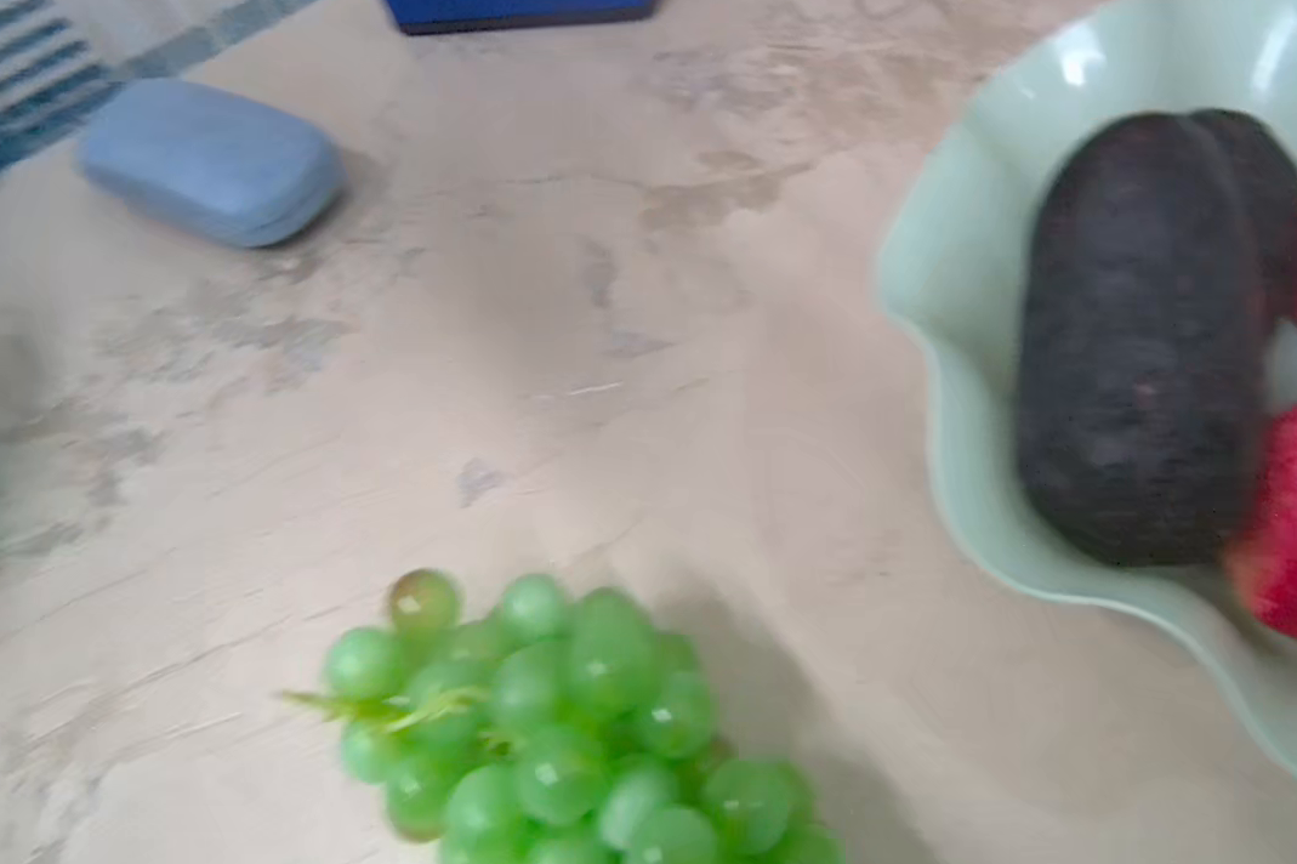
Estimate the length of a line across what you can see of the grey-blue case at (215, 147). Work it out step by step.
Real span: about 6.3 cm
Opposite edges: (184, 230), (236, 94)
Span in the image = sqrt((236 - 184)^2 + (230 - 94)^2) = 146 px
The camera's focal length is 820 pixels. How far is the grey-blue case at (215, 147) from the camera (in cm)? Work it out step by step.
Depth = focal length * real span / span in the image = 820 * 6.3 / 146 = 35.4 cm
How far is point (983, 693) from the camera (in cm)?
21.6
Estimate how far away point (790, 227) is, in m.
0.320
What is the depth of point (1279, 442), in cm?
18.8
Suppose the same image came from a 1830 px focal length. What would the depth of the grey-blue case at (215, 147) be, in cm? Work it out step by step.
Depth = focal length * real span / span in the image = 1830 * 6.3 / 146 = 79.0 cm
